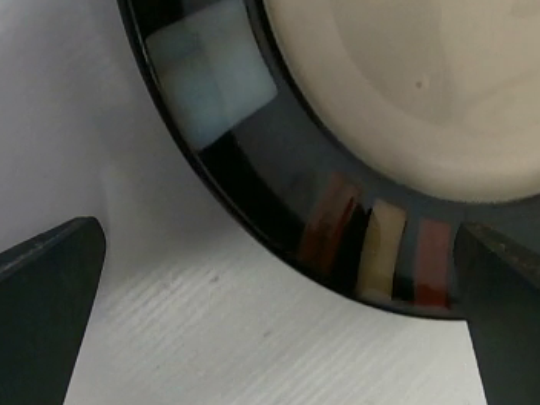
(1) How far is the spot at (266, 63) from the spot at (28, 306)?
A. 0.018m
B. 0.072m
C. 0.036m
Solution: B
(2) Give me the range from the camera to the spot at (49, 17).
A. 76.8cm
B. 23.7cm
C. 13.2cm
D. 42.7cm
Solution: C
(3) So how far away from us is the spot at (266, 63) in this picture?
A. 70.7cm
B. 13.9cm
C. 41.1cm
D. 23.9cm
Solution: B
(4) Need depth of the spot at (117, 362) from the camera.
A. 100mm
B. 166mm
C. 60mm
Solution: B
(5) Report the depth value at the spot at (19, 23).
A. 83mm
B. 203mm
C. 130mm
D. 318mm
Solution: C
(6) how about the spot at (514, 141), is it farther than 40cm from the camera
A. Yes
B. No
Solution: B
